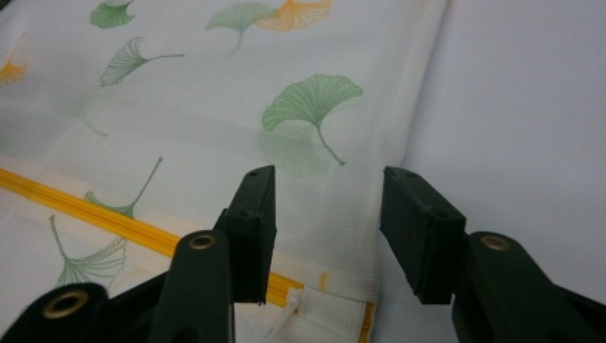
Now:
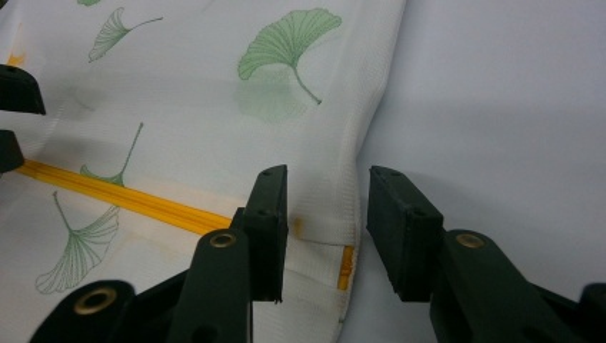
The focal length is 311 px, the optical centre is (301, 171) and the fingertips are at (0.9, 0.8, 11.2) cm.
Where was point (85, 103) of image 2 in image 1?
[96, 128]
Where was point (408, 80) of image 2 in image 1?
[424, 153]
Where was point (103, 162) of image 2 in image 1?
[113, 191]
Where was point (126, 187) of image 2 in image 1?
[136, 220]
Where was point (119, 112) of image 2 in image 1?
[135, 142]
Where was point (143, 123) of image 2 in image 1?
[162, 158]
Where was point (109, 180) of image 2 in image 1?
[117, 210]
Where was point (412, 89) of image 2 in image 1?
[429, 161]
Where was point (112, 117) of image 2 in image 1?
[128, 148]
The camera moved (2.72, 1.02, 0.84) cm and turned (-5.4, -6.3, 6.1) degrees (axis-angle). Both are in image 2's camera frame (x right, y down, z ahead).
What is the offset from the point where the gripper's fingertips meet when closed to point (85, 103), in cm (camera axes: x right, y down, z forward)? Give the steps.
Same point in image 1: (96, 128)
Lens distortion: small
Without the rotation = (96, 128) rotated by (5.4, 6.3, -6.1) degrees = (135, 121)
Disparity in x = 135 - 85 = 50 px
Pixels from centre = 135 - 301 = -166 px
Depth = (focal length * move right - pixels from centre * move ahead) / disparity = (311 * 2.72 - (-166) * 0.84) / 50 = (845.92 - (-139.44)) / 50 = 985.36 / 50 = 19.7 cm
Right of the camera: about -13.9 cm
Down from the camera: about -4.4 cm
From the fingertips = (right, down, depth) - fingertips = (-13.9, -4.4, 19.7) - (0.9, 0.8, 11.2) = (-14.8, -5.2, 8.5) cm
Between the fingers? no
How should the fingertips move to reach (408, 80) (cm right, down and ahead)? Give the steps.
Same point in image 1: (424, 153)
Lens distortion: small
Without the rotation = (424, 153) rotated by (5.4, 6.3, -6.1) degrees = (463, 106)
Disparity in x = 463 - 408 = 55 px
Pixels from centre = 463 - 301 = 162 px
Depth = (focal length * move right - pixels from centre * move ahead) / disparity = (311 * 2.72 - 162 * 0.84) / 55 = (845.92 - 136.08) / 55 = 709.84 / 55 = 12.9 cm
Right of the camera = (x - centre x) * depth / focal length = (408 - 301) * 12.9 / 311 = 4.4 cm
Down from the camera = (y - centre y) * depth / focal length = (80 - 171) * 12.9 / 311 = -3.8 cm
From the fingertips = (right, down, depth) - fingertips = (4.4, -3.8, 12.9) - (0.9, 0.8, 11.2) = (3.5, -4.6, 1.7) cm
Between the fingers? no
